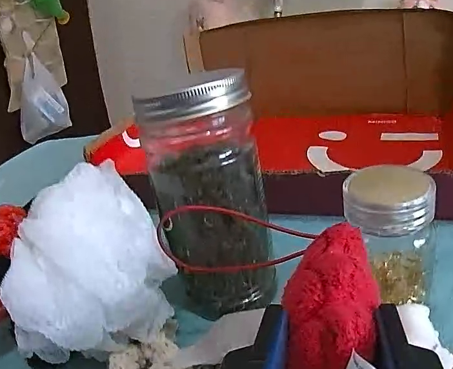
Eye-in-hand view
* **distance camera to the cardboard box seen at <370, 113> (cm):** 48.9
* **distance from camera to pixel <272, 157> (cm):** 41.2
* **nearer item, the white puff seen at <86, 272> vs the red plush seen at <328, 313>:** red plush
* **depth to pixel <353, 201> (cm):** 15.7
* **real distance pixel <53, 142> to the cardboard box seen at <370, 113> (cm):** 59.5
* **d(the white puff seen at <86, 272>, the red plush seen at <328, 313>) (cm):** 10.6
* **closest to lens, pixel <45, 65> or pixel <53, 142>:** pixel <53, 142>
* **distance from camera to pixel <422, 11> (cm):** 40.6
